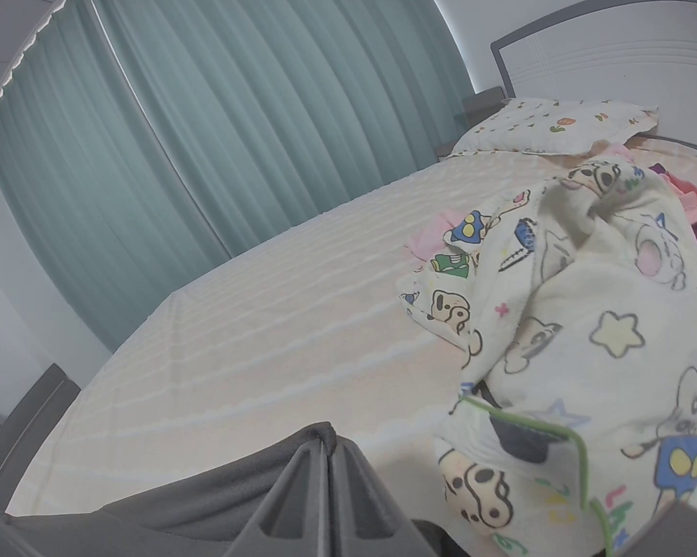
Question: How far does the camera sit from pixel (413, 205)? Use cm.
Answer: 61.0 centimetres

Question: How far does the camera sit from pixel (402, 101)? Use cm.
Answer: 124.3 centimetres

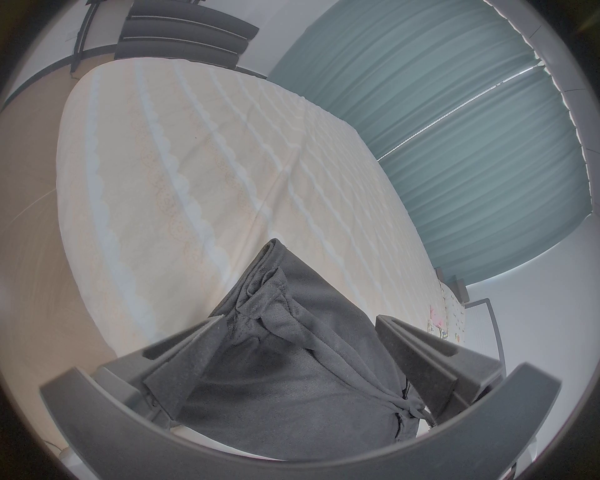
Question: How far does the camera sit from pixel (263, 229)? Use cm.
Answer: 17.9 centimetres

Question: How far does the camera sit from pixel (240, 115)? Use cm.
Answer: 23.6 centimetres

